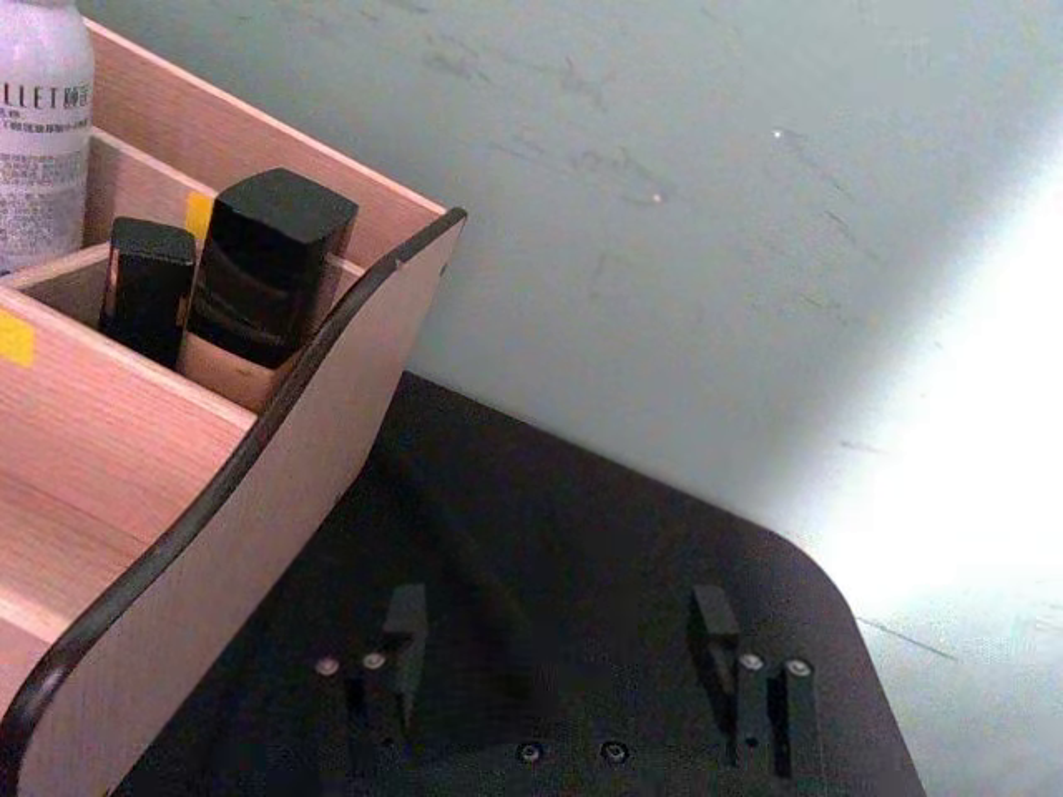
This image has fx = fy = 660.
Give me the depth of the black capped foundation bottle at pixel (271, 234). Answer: about 158 millimeters
